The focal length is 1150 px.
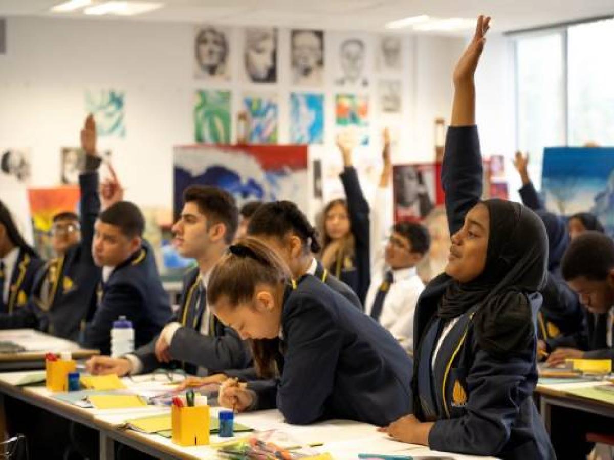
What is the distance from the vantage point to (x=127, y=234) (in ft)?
19.8

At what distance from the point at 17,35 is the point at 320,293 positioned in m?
6.53

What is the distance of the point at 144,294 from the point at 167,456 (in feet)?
7.51

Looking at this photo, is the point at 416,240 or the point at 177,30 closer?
the point at 416,240

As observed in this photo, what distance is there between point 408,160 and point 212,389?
7.26 meters

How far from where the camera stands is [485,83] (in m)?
11.2

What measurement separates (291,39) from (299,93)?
0.52 meters

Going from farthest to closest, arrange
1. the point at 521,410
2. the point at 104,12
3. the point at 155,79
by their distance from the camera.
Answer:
the point at 155,79 > the point at 104,12 > the point at 521,410

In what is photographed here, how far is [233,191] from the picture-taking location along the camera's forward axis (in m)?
8.69

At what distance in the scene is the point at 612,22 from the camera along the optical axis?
31.1 feet

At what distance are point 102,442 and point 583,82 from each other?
23.8 feet

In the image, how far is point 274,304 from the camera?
3895 mm

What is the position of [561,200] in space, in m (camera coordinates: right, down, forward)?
(1.79, -0.21, 8.09)

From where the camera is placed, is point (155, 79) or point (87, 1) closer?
point (87, 1)

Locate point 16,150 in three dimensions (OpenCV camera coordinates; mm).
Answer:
(-2435, -671, 9625)

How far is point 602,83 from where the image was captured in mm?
10172

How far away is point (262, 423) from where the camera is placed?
4031 mm

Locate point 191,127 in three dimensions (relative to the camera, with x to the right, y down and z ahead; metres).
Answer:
(-1.05, -0.94, 10.43)

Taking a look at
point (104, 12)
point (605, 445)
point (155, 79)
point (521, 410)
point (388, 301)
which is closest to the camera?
point (521, 410)

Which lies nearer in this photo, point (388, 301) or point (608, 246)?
point (608, 246)

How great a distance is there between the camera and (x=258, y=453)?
134 inches

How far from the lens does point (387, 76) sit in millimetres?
11453

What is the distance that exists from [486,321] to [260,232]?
1.53 m
